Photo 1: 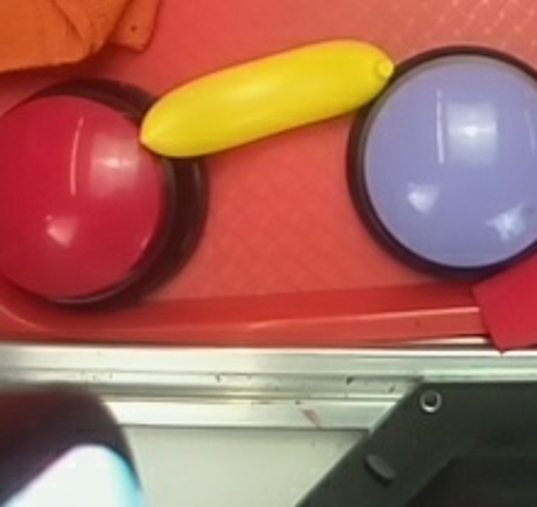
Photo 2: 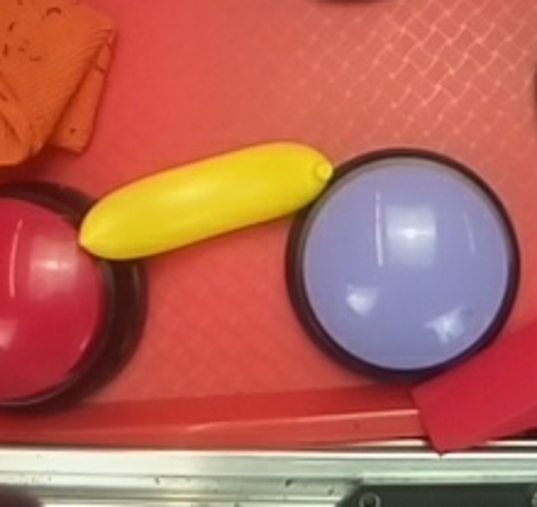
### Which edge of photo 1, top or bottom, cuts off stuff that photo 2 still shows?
top

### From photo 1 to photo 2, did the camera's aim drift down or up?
up

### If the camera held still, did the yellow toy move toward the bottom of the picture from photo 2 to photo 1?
no

